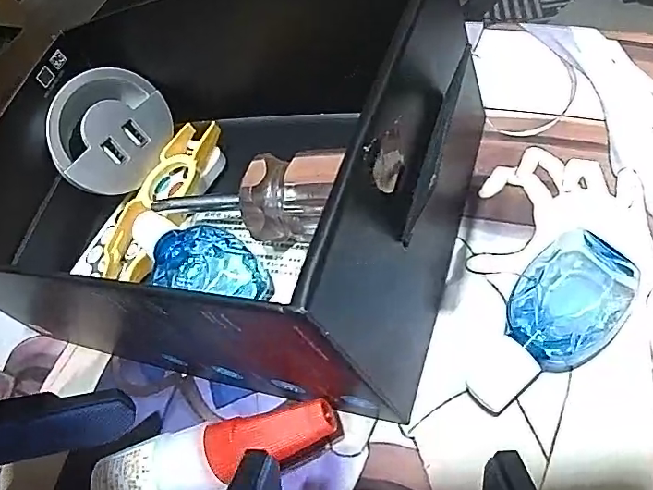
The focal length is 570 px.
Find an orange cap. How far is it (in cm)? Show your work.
Position in the image: (295, 430)
Endpoints: (206, 457), (336, 414)
Apparent size = √((336 - 206)² + (457 - 414)²) = 137 px
Actual size ≈ 3.9 cm
Distance = focal length × actual size / apparent size = 570 × 3.9 / 137 = 16.2 cm
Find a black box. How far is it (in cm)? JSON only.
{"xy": [335, 55], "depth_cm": 18.7}
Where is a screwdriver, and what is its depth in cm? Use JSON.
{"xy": [279, 201], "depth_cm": 15.3}
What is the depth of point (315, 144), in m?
0.212
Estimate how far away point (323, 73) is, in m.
0.198
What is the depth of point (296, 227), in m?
0.157
